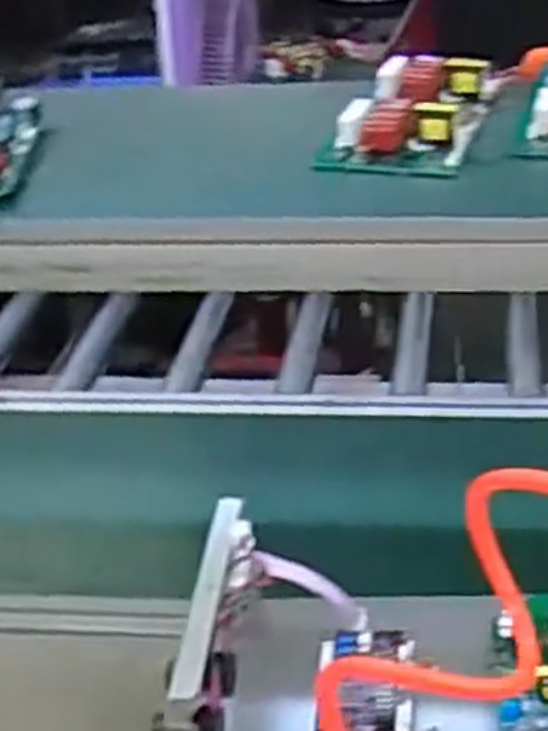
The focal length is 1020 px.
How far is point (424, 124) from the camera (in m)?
0.852
